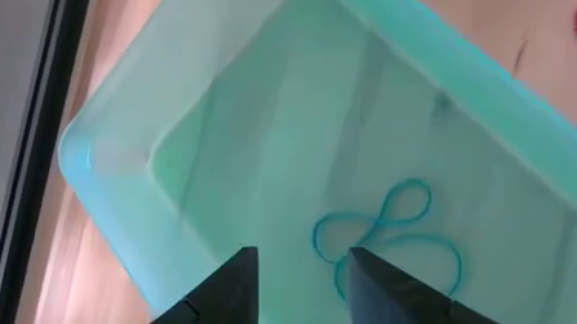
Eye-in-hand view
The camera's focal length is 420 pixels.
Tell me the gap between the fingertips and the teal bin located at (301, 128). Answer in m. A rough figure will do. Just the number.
0.15
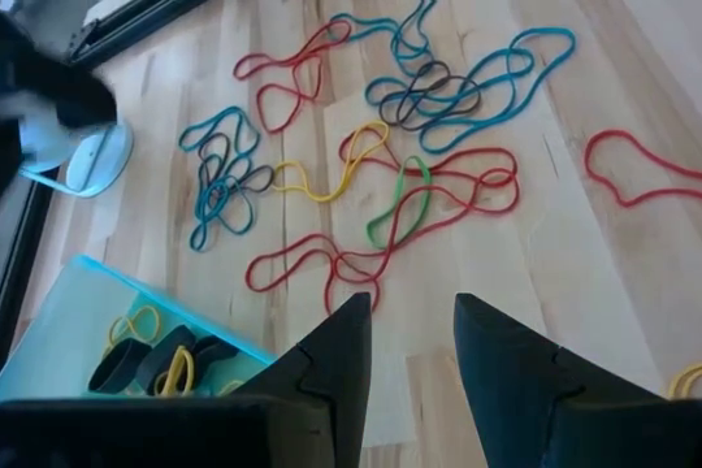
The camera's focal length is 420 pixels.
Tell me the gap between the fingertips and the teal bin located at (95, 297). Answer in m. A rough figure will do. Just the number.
0.37
